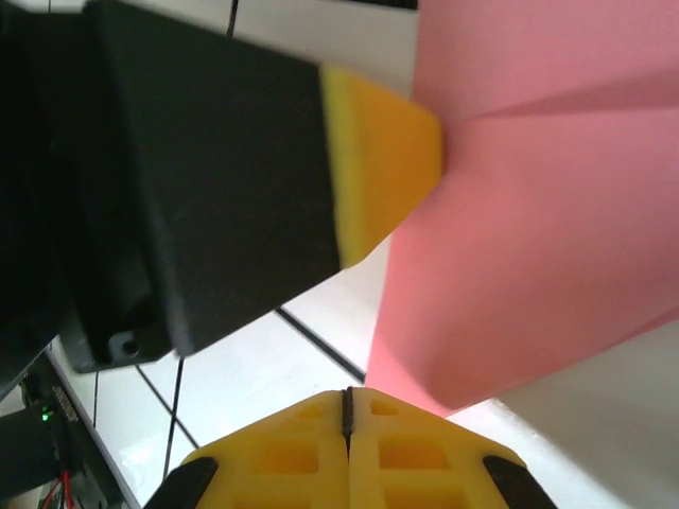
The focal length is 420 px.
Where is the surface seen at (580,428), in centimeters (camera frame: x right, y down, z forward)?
(5.1, 3.6, 8.8)

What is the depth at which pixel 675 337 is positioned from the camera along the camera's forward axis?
0.075 metres

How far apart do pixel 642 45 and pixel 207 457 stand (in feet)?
0.331

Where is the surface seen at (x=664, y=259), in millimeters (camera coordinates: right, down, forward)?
(59, 0, 75)

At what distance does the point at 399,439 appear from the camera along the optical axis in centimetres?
7.0

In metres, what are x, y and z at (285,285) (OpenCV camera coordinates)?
(-0.009, 0.005, 0.075)

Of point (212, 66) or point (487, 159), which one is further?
point (487, 159)

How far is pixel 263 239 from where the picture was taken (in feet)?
0.231

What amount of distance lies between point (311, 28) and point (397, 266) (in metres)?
0.075

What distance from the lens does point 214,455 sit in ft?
0.210

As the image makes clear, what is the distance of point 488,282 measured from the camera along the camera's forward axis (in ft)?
0.319

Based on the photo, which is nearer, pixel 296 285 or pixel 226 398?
pixel 296 285

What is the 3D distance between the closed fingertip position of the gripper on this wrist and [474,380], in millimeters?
33

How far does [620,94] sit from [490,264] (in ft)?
0.135

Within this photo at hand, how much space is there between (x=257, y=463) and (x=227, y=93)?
0.058 metres

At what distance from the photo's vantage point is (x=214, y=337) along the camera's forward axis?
0.243ft

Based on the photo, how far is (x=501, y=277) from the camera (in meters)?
0.095

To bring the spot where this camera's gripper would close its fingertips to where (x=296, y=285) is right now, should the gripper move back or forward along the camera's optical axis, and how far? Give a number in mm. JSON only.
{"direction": "back", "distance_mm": 18}

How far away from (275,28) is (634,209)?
0.374 feet

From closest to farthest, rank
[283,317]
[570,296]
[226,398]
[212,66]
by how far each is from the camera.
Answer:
[212,66] < [570,296] < [283,317] < [226,398]

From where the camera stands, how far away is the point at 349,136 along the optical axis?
7.1 cm

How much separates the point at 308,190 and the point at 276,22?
90 millimetres

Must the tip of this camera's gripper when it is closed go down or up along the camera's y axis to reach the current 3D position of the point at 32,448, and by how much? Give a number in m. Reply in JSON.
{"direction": "down", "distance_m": 0.108}

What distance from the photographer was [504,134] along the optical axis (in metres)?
0.091

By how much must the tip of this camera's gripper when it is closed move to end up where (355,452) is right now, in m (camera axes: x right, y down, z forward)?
(0.001, -0.005, -0.029)

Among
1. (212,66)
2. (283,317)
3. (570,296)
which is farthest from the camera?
(283,317)
